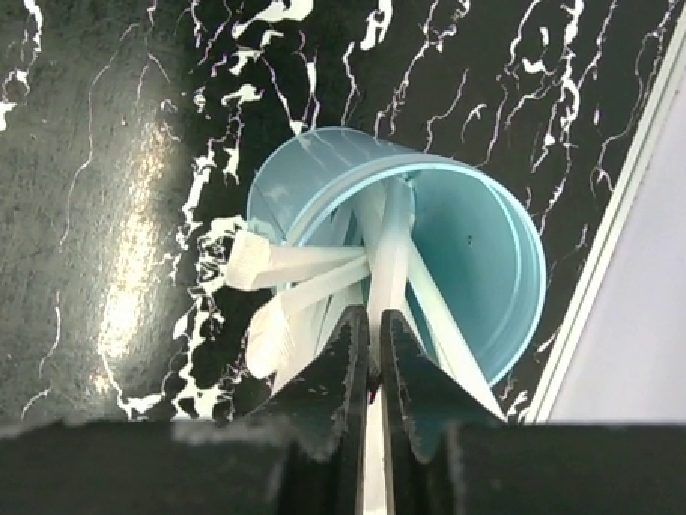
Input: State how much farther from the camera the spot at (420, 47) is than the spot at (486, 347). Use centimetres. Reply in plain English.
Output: About 10.1 centimetres.
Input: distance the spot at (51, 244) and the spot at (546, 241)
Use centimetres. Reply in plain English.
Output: It comes to 31.7 centimetres.
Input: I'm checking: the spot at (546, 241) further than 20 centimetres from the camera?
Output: yes
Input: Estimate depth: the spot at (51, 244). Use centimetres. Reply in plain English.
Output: Maybe 33.6 centimetres.
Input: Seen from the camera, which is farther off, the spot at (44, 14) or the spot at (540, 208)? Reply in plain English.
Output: The spot at (540, 208) is more distant.
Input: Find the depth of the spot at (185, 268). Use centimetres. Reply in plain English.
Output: 35.8 centimetres or so.
